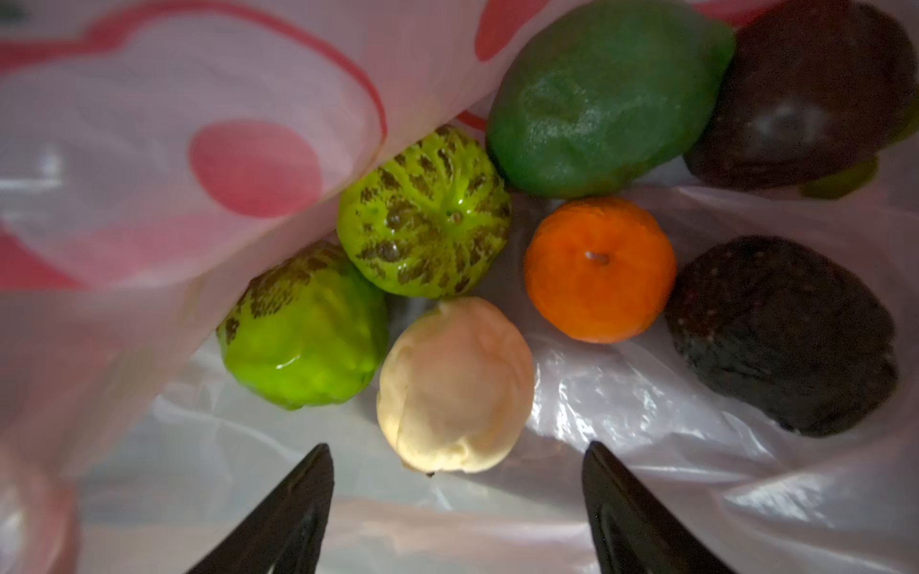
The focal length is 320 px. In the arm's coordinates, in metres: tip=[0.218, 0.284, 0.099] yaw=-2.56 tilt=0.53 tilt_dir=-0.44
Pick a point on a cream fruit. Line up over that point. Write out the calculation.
Cream fruit: at (455, 385)
Where the gripper would land: (470, 424)
Gap right in the picture ~ -0.006 m
Gap up in the picture ~ 0.012 m
Picture right, in the arm's axes = (cos(yaw), sin(yaw)) = (cos(-2.56), sin(-2.56)) = (-0.836, -0.549)
Picture up, in the arm's axes = (-sin(yaw), cos(yaw)) = (0.549, -0.836)
Move = gap right * picture right + gap up * picture up = -0.006 * (-0.836, -0.549) + 0.012 * (0.549, -0.836) = (0.012, -0.007) m
Goal = tip + move = (0.218, 0.284) + (0.012, -0.007) = (0.230, 0.277) m
Length of the move = sqrt(0.012**2 + (-0.007)**2) = 0.014 m
Lined up to begin with (within 0.02 m)? 0.014 < 0.02, so yes
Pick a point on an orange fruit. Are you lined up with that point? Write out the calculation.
Orange fruit: at (599, 270)
Where the gripper would land: (470, 424)
Gap right in the picture ~ 0.045 m
Gap up in the picture ~ 0.053 m
Picture right, in the arm's axes = (cos(yaw), sin(yaw)) = (cos(-2.56), sin(-2.56)) = (-0.836, -0.549)
Picture up, in the arm's axes = (-sin(yaw), cos(yaw)) = (0.549, -0.836)
Move = gap right * picture right + gap up * picture up = 0.045 * (-0.836, -0.549) + 0.053 * (0.549, -0.836) = (-0.009, -0.069) m
Goal = tip + move = (0.218, 0.284) + (-0.009, -0.069) = (0.209, 0.215) m
Length of the move = sqrt((-0.009)**2 + (-0.069)**2) = 0.070 m
Lined up (within 0.02 m)? 0.070 >= 0.02, so no
